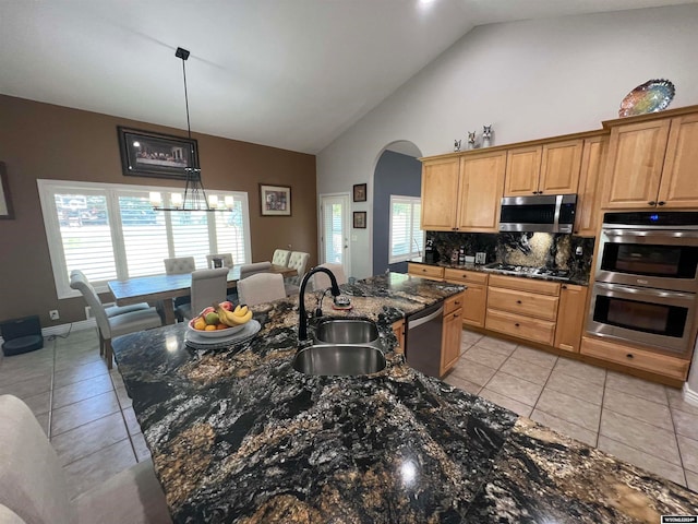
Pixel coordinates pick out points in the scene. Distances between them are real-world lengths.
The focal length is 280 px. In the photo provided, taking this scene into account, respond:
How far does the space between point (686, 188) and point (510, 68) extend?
2295mm

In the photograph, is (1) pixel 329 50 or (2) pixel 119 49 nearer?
(2) pixel 119 49

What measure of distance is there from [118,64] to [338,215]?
3.97 meters

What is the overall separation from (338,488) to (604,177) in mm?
3429

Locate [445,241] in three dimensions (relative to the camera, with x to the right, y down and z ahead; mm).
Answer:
(1504, -314, 4414)

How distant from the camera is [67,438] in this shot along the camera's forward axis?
2027 millimetres

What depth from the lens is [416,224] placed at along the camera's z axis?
7434 millimetres

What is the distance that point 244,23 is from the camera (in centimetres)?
294

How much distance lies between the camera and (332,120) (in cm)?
516

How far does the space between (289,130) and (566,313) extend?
499cm

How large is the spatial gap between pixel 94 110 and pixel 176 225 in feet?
5.62

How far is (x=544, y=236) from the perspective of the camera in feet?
11.6

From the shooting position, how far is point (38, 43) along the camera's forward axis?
9.00 feet

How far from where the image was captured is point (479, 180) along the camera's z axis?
12.0 feet

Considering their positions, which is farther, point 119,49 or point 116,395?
point 119,49

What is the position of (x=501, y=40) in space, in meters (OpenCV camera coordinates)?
(1.91, -2.77, 3.55)

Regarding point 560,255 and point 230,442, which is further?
point 560,255

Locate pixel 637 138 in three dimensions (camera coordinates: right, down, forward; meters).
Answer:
(2.52, -1.08, 2.48)

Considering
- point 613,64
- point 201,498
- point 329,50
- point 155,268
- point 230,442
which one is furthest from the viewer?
point 155,268

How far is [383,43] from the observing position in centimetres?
362

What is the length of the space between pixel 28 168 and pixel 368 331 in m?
4.56

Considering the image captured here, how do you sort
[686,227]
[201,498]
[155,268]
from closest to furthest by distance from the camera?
[201,498] < [686,227] < [155,268]

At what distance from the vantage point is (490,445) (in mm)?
819
